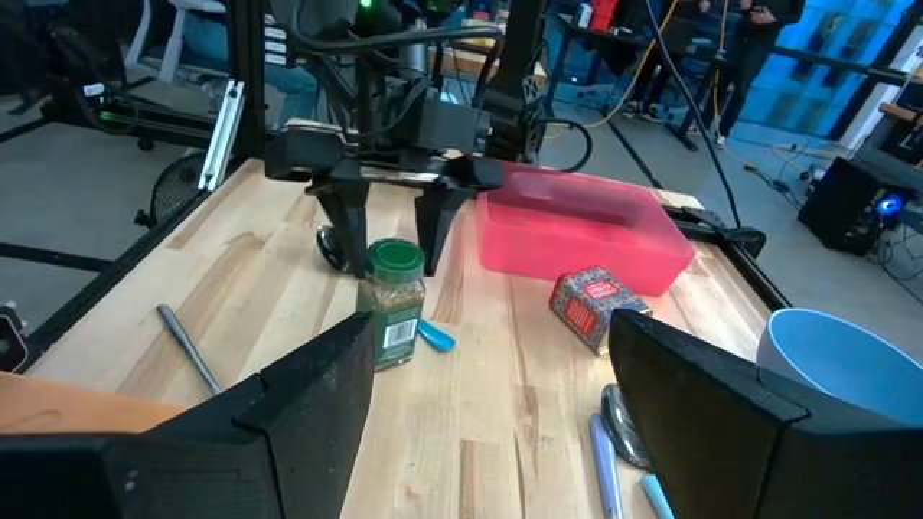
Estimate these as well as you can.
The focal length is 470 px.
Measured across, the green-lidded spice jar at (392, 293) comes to 4.9 centimetres.
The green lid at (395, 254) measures 4.0 centimetres across.
